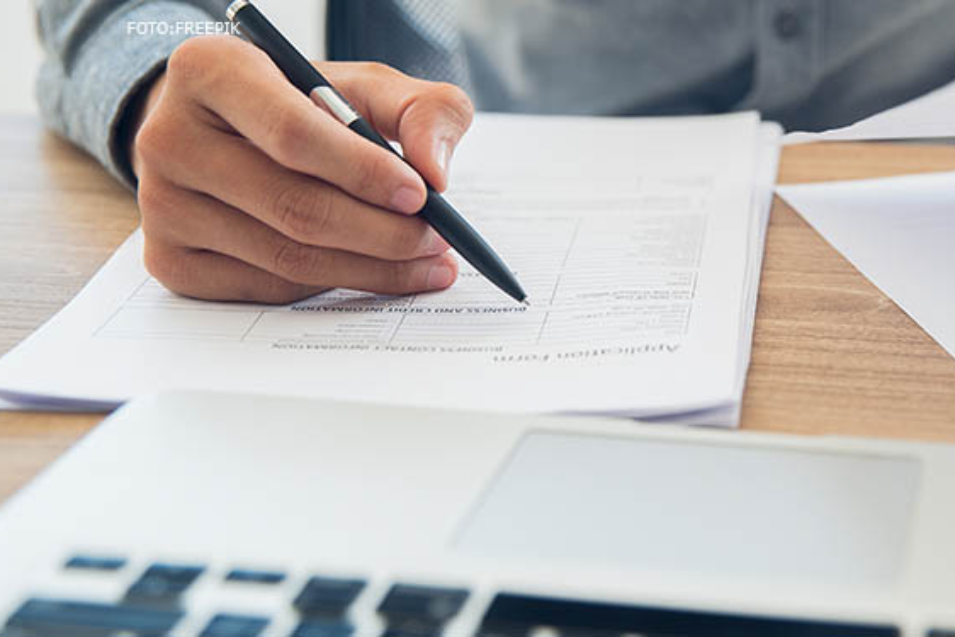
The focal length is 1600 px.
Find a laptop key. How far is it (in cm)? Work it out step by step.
Pixel: (422, 602)
Endpoints: (379, 603), (464, 602)
Size in pixels = √((464 - 379)² + (603 - 602)²) = 85 px
Actual size ≈ 1.9 cm
Distance from the camera = focal length × actual size / size in pixels = 1600 × 1.9 / 85 = 35.8 cm
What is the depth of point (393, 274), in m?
0.514
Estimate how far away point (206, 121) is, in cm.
51.3
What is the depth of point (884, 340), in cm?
49.8
